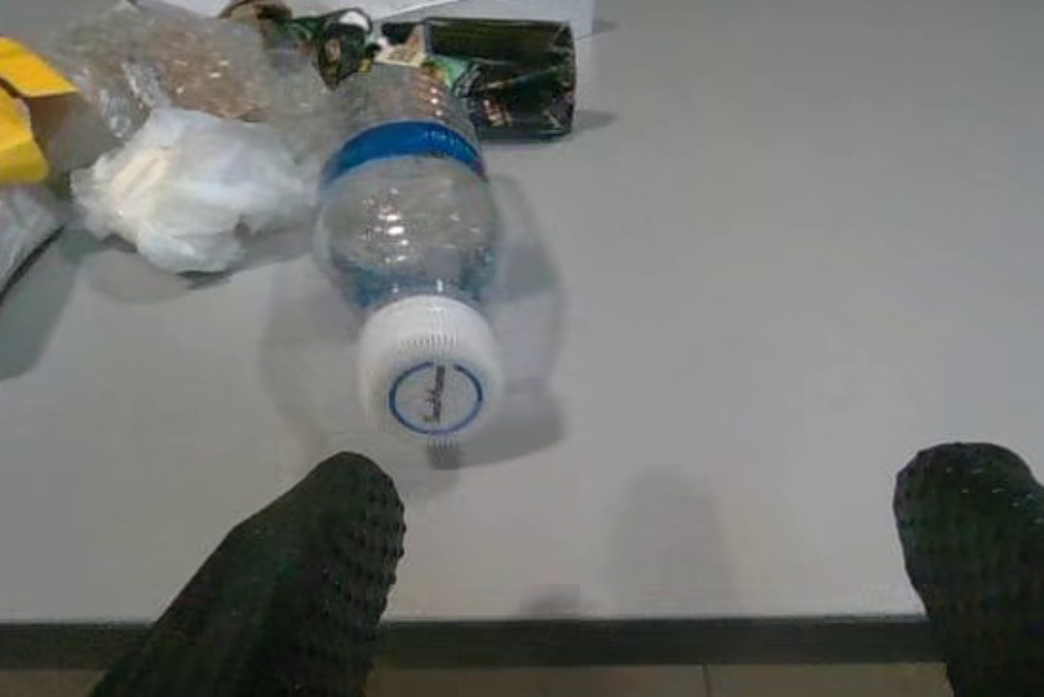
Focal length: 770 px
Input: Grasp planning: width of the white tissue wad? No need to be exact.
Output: Approx. 62 millimeters
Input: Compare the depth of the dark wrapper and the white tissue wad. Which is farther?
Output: The dark wrapper
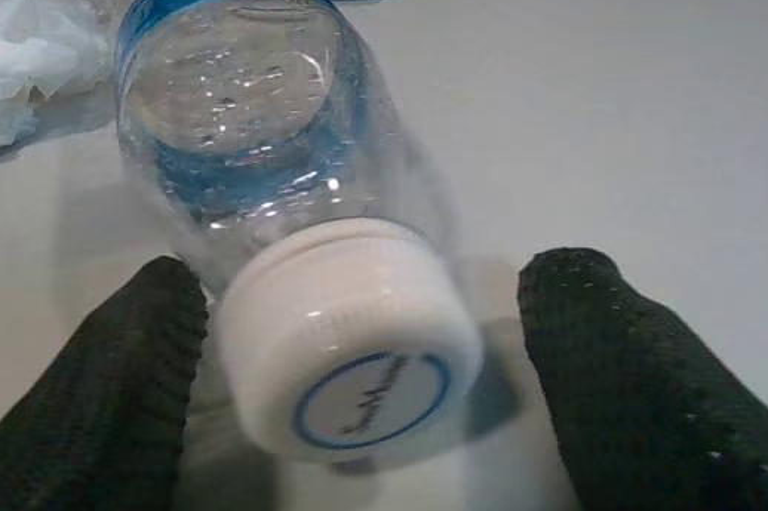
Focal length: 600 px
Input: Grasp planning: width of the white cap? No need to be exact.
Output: Approx. 31 millimeters
